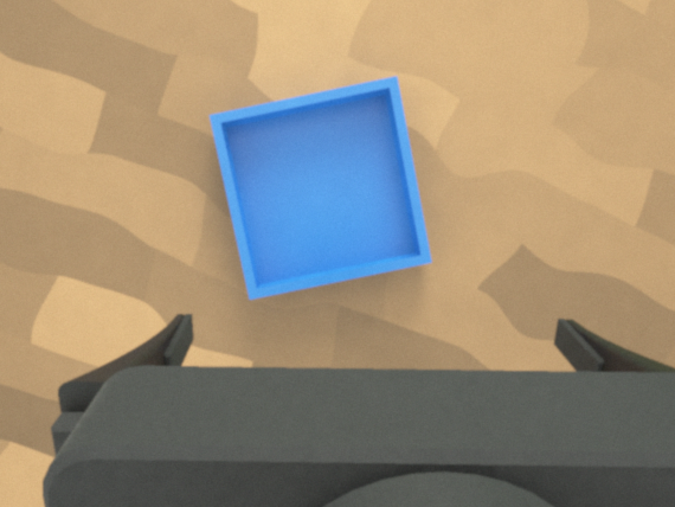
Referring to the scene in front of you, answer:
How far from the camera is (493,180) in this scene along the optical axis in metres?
0.352

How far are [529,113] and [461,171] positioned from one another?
0.053m

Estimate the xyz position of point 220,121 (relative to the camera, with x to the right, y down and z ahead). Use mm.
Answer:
(-65, -73, 320)

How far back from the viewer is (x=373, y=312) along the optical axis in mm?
354

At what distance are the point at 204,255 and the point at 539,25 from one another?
0.240 m

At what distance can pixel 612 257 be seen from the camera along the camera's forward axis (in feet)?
1.177

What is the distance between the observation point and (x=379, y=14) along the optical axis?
1.123 ft

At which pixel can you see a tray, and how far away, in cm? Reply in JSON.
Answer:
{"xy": [321, 187], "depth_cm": 34.5}

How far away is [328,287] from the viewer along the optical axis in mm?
352

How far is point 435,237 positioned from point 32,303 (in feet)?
0.814

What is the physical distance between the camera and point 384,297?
1.162 feet

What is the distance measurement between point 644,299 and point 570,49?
0.516 feet

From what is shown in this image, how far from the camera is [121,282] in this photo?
34.6cm

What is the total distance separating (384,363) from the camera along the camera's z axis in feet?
1.171

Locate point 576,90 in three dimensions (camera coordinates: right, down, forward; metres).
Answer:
(0.141, -0.096, 0.351)
